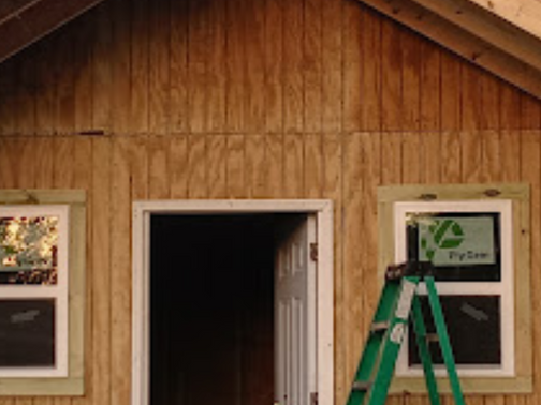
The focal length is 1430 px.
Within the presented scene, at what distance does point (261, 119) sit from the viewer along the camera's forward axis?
770 cm

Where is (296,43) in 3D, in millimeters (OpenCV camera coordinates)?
(142, -856, 7726)

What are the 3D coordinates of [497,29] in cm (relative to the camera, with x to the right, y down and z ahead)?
(112, -86, 708)

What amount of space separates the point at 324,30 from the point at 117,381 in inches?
85.8

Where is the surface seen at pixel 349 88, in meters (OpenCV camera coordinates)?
(0.42, -0.61, 7.70)

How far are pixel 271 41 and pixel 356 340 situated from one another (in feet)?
5.49

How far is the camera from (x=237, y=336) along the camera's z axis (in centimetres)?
1094

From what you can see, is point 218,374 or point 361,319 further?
point 218,374

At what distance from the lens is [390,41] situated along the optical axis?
7.70m

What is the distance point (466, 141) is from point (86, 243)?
209 cm

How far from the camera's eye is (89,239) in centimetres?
764

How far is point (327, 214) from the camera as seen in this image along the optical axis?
7.60 m

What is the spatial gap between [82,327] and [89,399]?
0.38 meters

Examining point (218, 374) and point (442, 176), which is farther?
point (218, 374)

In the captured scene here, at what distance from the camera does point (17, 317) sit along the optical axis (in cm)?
763

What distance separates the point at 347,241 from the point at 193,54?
131 cm

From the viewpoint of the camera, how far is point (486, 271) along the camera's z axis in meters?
7.54

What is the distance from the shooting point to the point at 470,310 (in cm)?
753

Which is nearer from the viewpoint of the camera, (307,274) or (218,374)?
(307,274)

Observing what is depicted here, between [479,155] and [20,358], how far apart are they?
105 inches

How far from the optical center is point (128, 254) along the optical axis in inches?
300
